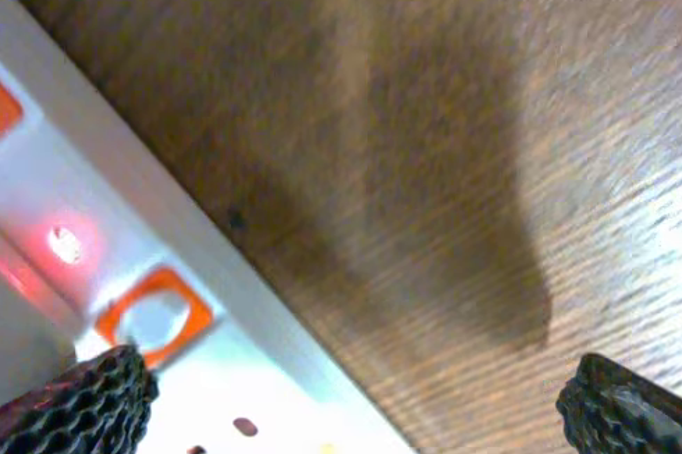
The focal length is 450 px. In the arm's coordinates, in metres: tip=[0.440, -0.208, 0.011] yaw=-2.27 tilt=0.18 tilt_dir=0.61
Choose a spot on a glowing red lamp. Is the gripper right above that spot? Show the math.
Glowing red lamp: at (63, 247)
Spot straight below the gripper: (374, 316)
Offset right in the image ≈ -0.059 m
Offset up in the image ≈ 0.027 m
Image right, in the arm's axes = (cos(yaw), sin(yaw)) = (cos(-2.27), sin(-2.27)) = (-0.644, -0.765)
Image up, in the arm's axes = (-sin(yaw), cos(yaw)) = (0.765, -0.644)
Move = offset right · image right + offset up · image up = -0.059 · (-0.644, -0.765) + 0.027 · (0.765, -0.644) = (0.059, 0.028) m
New position = tip + move = (0.440, -0.208) + (0.059, 0.028) = (0.499, -0.180) m
Length of the move = √(0.059² + 0.028²) = 0.065 m
Lined up (within 0.02 m)? 0.065 ≥ 0.02, so no
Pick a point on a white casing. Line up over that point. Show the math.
White casing: at (266, 361)
Spot straight below the gripper: (374, 316)
Offset right in the image ≈ -0.021 m
Offset up in the image ≈ 0.000 m
Image right, in the arm's axes = (cos(yaw), sin(yaw)) = (cos(-2.27), sin(-2.27)) = (-0.644, -0.765)
Image up, in the arm's axes = (-sin(yaw), cos(yaw)) = (0.765, -0.644)
Move = offset right · image right + offset up · image up = -0.021 · (-0.644, -0.765) + 0.000 · (0.765, -0.644) = (0.014, 0.016) m
New position = tip + move = (0.440, -0.208) + (0.014, 0.016) = (0.454, -0.192) m
Length of the move = √(0.014² + 0.016²) = 0.021 m
Lined up before moving (within 0.02 m)? 0.021 ≥ 0.02, so no
